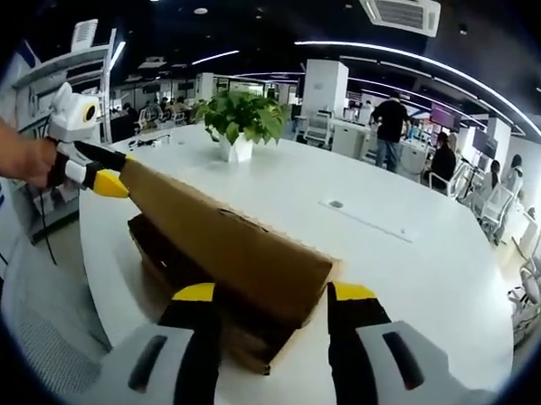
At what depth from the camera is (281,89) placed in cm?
560.9

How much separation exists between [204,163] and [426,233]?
2.779ft

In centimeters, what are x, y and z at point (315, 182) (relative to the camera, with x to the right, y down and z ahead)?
(15.7, -7.2, 65.6)

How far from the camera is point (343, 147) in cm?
294.2

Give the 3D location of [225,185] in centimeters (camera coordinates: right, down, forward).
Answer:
(-13.9, -5.2, 57.8)

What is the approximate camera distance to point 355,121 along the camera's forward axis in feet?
14.848

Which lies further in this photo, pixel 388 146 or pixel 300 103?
pixel 300 103

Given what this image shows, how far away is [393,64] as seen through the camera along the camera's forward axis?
3147 mm

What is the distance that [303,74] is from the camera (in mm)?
5064

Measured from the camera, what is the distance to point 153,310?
0.699 ft

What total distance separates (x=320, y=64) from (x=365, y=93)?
6.033ft

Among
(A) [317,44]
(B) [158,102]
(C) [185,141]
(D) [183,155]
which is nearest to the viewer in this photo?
(D) [183,155]

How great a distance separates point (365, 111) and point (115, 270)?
19.703 ft

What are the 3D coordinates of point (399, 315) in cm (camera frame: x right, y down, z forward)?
(21.5, 19.0, 22.3)

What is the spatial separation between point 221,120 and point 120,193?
559 mm

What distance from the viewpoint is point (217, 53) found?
4327mm

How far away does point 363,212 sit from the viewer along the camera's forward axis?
498 millimetres

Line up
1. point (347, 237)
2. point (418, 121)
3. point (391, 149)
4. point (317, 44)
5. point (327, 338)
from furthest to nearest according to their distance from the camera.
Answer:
point (418, 121)
point (317, 44)
point (391, 149)
point (347, 237)
point (327, 338)

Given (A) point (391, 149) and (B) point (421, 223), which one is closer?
(B) point (421, 223)

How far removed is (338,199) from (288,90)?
6.189m

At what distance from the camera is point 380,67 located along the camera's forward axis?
3687 mm

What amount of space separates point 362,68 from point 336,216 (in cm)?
614.4

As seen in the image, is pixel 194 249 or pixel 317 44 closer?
pixel 194 249
